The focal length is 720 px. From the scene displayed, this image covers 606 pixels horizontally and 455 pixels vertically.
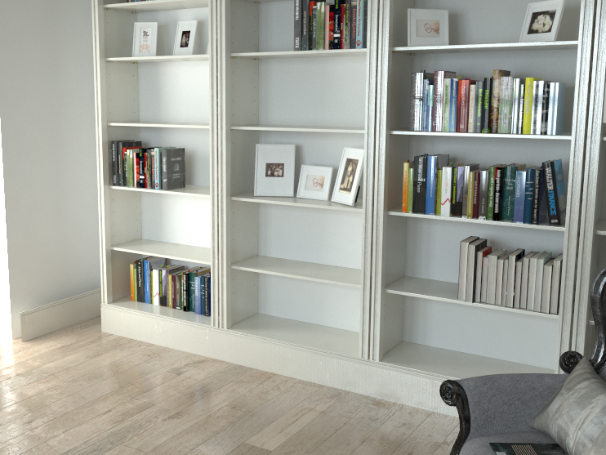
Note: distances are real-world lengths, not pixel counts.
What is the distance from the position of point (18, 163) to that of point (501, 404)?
3328 mm

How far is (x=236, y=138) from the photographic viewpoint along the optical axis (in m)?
4.22

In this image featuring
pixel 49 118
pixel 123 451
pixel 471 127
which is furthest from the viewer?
pixel 49 118

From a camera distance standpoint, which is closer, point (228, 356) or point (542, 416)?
point (542, 416)

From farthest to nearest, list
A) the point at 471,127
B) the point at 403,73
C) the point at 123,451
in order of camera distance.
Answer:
the point at 403,73 > the point at 471,127 > the point at 123,451

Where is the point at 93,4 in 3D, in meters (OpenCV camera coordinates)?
(-1.31, -1.39, 4.43)

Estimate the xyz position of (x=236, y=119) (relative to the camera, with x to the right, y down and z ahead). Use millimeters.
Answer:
(-389, -629, 4197)

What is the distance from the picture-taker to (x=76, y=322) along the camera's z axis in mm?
4965

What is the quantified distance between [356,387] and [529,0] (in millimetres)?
2138

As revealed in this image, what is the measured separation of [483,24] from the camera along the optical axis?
12.0 ft

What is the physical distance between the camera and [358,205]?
3.91 meters

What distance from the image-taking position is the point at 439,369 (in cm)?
372

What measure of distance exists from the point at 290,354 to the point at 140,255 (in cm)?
152

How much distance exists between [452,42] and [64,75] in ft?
8.46

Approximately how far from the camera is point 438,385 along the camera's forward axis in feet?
12.0

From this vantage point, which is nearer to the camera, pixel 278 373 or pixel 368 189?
pixel 368 189

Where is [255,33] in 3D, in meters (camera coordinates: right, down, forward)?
(-0.28, -1.16, 4.28)

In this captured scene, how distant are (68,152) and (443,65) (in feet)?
8.49

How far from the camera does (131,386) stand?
3.91 m

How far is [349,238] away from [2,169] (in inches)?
86.7

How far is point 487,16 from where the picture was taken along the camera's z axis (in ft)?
12.0

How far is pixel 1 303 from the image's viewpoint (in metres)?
4.61
